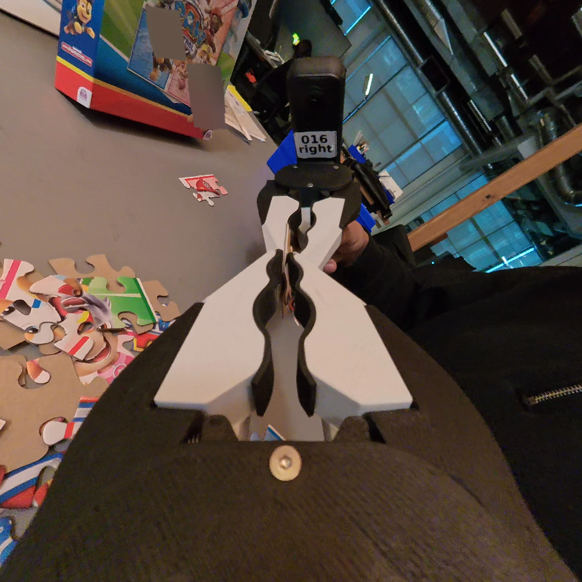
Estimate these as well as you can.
1. Camera-to-colourful puzzle box seen at x=136, y=66 range?
Around 9.2 in.
2. Work out how far the spot at pixel x=8, y=122 is from the camera's viewpoint.
The camera is 6.9 in from the spot at pixel x=8, y=122.
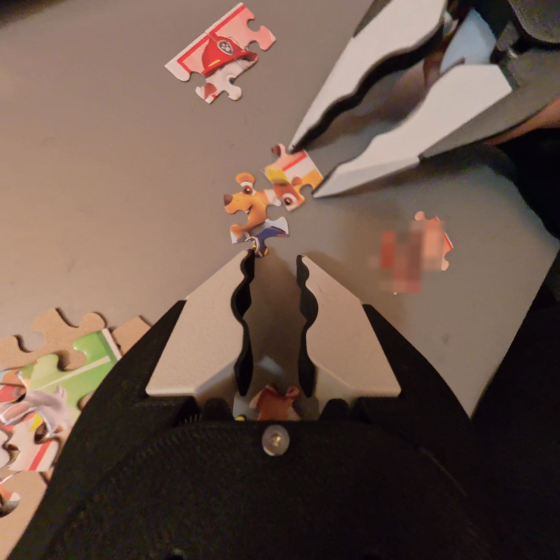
3. Camera-to-spot at pixel x=408, y=542 range?
Around 1.5 in.
4. Work out how far the grey table seen at x=91, y=181 is from the camera's viewpoint.
The camera is 5.1 in from the grey table seen at x=91, y=181.
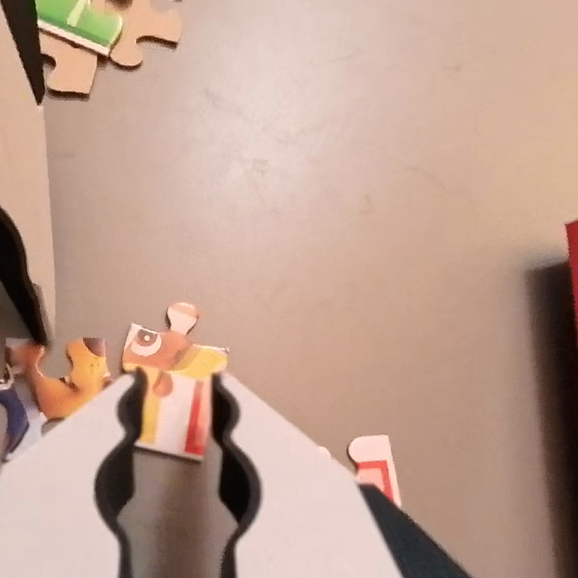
5. Camera-to-spot at pixel x=6, y=261 range?
Around 5.5 in.
6. Work out how far the spot at pixel x=2, y=271 is from the camera's viewpoint.
The camera is 5.7 in from the spot at pixel x=2, y=271.
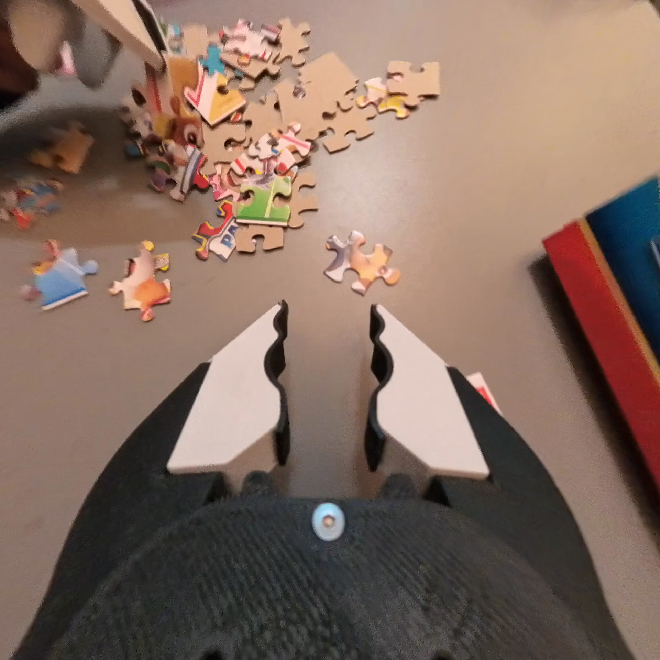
7. Camera-to-puzzle box seen at x=614, y=285 range?
Around 5.7 in.
8. Work out how far the spot at pixel x=517, y=58 is from the camera's viewpoint.
The camera is 8.7 in from the spot at pixel x=517, y=58.
